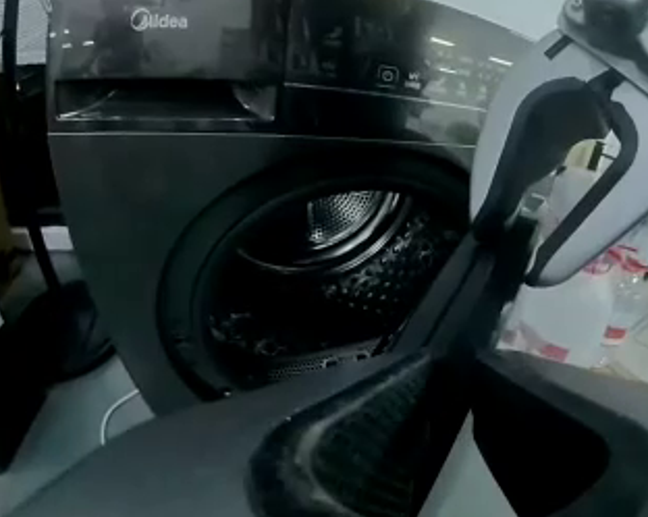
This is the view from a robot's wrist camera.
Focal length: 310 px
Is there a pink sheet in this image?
no
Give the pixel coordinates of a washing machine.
(x=210, y=144)
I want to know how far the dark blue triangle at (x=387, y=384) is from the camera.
dark blue triangle not visible
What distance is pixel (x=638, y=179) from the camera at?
2.9 inches
